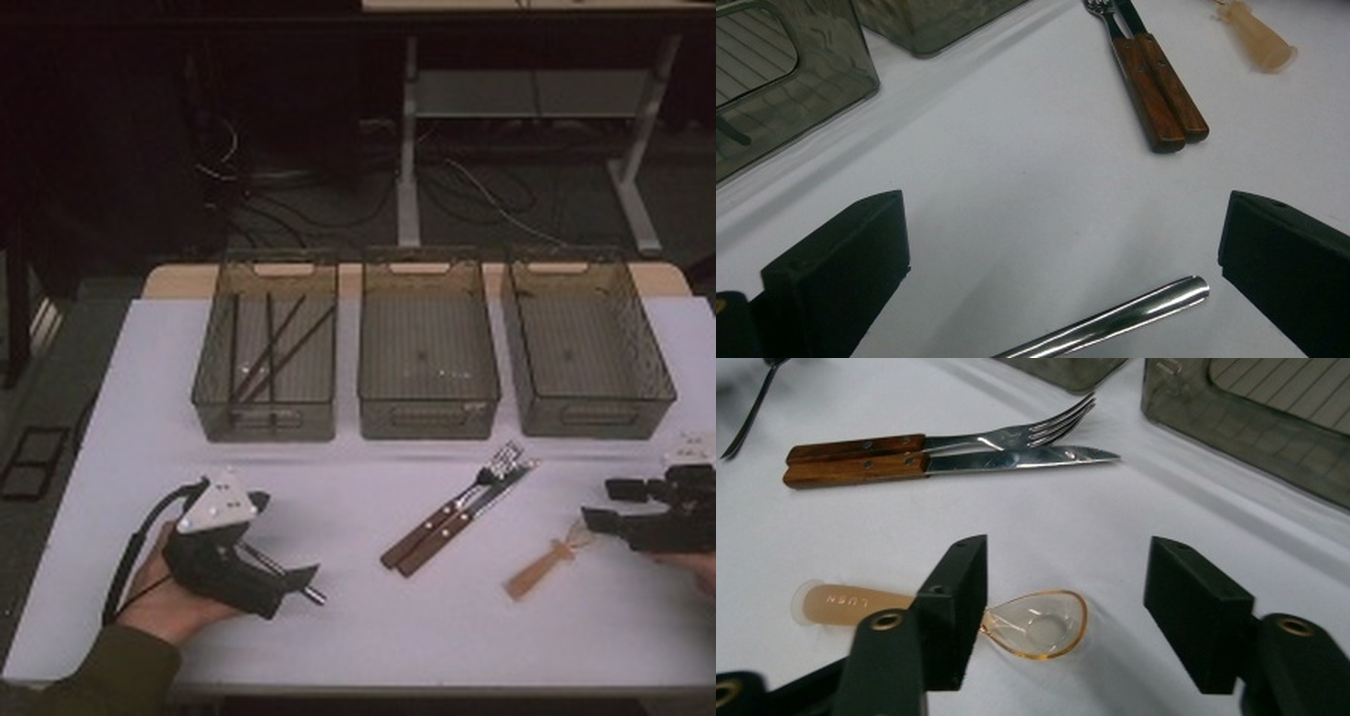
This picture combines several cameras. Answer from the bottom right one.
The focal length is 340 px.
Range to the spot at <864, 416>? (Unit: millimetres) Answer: about 247mm
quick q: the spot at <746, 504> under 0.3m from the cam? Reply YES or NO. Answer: YES
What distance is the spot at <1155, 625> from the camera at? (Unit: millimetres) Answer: about 128mm
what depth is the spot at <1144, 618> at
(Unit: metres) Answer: about 0.130m
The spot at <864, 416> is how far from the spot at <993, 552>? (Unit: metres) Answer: about 0.166m
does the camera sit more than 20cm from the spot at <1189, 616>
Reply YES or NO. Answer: NO
